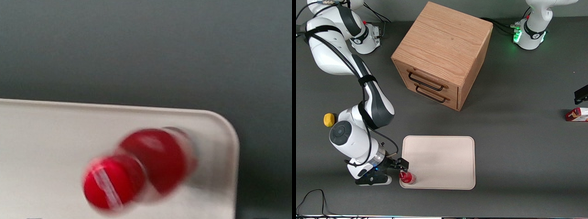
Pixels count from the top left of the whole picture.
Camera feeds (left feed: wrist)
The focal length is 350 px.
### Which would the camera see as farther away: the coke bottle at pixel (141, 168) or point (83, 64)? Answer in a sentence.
Of the coke bottle at pixel (141, 168) and point (83, 64), the more distant from the viewpoint is point (83, 64).

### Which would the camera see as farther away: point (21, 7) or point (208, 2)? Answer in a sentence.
Of point (21, 7) and point (208, 2), the more distant from the viewpoint is point (21, 7).

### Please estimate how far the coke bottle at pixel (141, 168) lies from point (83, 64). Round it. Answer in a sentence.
The vector from the coke bottle at pixel (141, 168) to point (83, 64) has a length of 19 centimetres.

